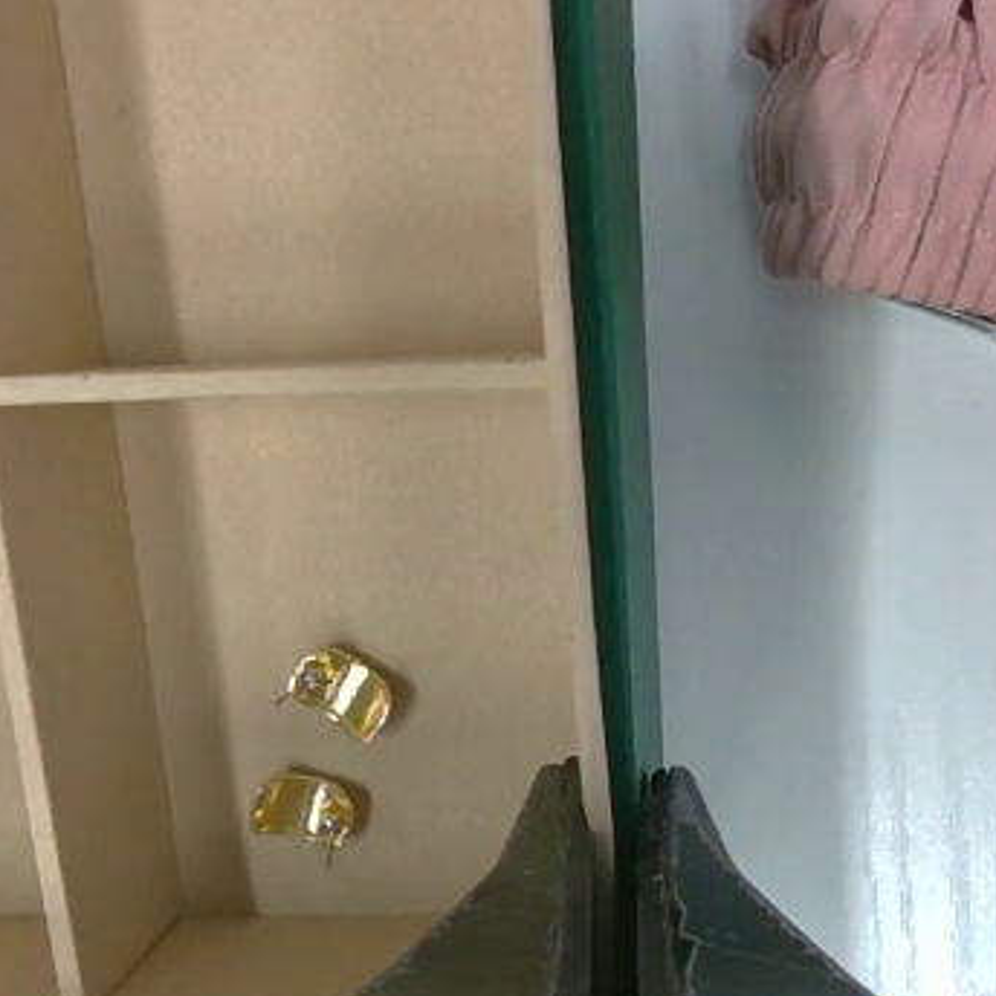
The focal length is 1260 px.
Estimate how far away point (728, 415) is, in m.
0.189
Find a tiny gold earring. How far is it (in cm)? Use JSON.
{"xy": [337, 681], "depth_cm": 17.0}
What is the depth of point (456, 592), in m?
0.168
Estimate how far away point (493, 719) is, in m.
0.172
